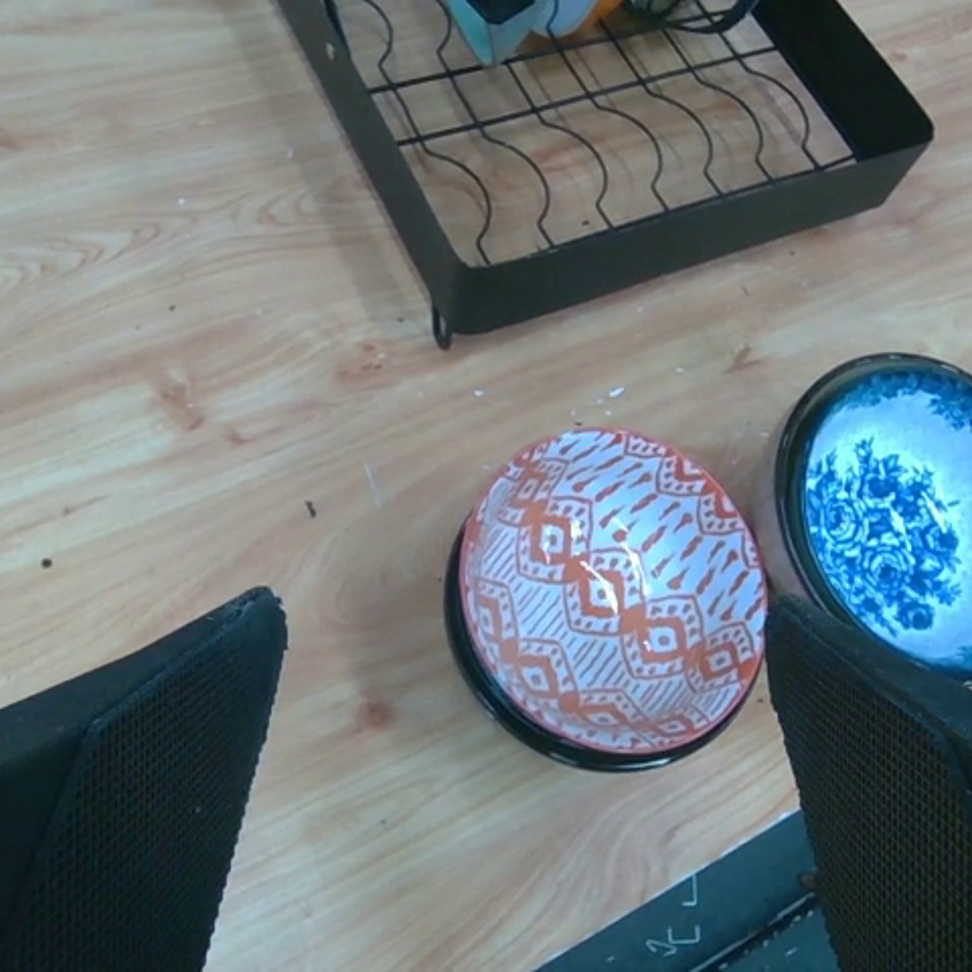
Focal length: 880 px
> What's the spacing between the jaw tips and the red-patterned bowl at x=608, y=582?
The fingertips are 21.2 cm from the red-patterned bowl at x=608, y=582.
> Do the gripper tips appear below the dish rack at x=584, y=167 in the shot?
Yes.
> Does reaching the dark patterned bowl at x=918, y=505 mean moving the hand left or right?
Right, as far as I can tell.
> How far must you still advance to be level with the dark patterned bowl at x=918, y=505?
15.9 cm or so.
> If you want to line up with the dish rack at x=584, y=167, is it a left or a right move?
Right, that's it.
